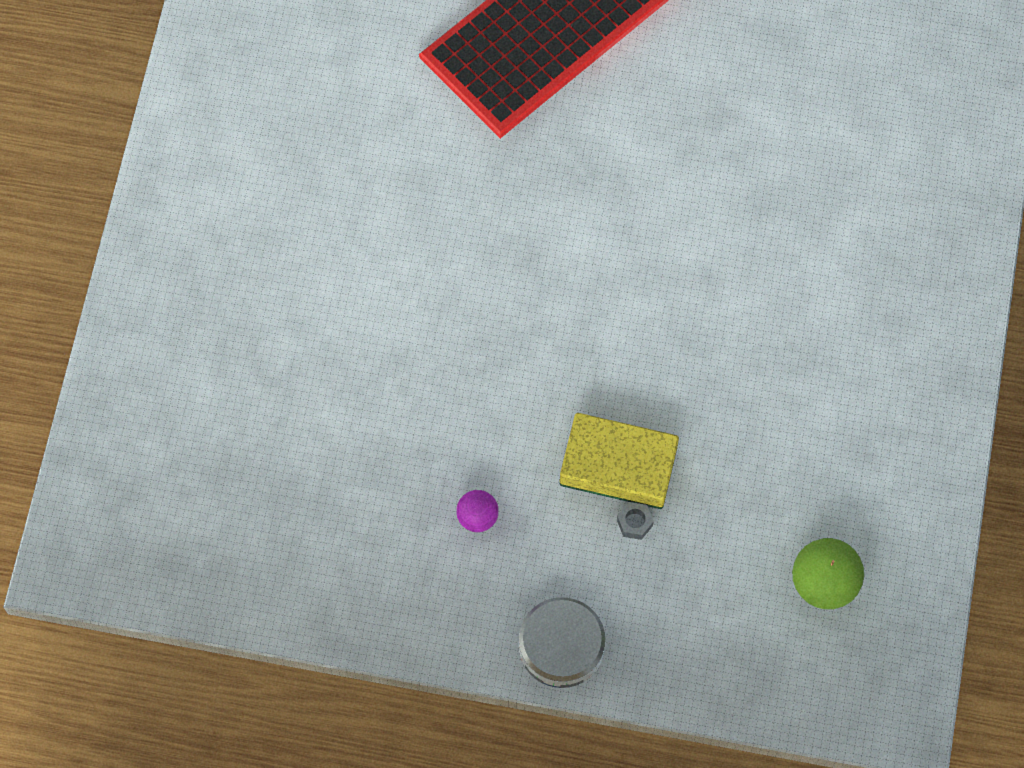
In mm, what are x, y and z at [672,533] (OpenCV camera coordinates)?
(162, 151, 2660)

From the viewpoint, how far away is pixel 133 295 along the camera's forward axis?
2751mm

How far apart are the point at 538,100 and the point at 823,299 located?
371 mm

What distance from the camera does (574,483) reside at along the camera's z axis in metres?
2.658

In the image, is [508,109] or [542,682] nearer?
[542,682]

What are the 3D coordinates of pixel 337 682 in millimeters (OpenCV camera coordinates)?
(-233, 399, 3529)

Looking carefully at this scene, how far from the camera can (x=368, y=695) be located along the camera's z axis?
3.523 metres

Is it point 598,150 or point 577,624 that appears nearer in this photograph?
point 577,624

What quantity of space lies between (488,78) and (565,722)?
3.424 ft

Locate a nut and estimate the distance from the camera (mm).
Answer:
[639,511], 2657 mm

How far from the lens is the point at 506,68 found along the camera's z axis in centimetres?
282.4

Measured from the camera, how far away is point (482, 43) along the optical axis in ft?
9.300

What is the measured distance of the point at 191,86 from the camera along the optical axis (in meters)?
2.835

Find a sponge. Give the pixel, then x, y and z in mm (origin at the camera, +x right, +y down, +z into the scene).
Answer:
(618, 460), at (107, 77, 2651)

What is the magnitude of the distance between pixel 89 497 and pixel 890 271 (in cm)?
86.0

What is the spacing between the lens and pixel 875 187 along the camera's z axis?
2.794 metres

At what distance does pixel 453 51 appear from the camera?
2.834m

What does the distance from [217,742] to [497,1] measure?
3.808 ft
